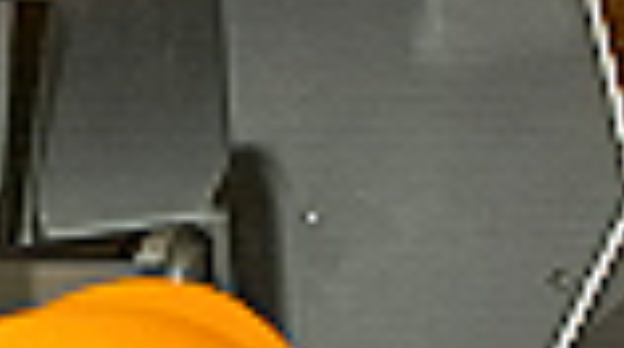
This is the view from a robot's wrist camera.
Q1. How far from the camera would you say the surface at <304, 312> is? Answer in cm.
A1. 44.0 centimetres

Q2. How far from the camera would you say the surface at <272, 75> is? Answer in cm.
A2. 49.5 centimetres

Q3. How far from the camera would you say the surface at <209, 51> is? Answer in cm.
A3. 53.6 centimetres

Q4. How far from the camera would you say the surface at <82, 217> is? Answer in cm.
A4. 54.0 centimetres

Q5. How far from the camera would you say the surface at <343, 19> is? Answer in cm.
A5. 48.5 centimetres

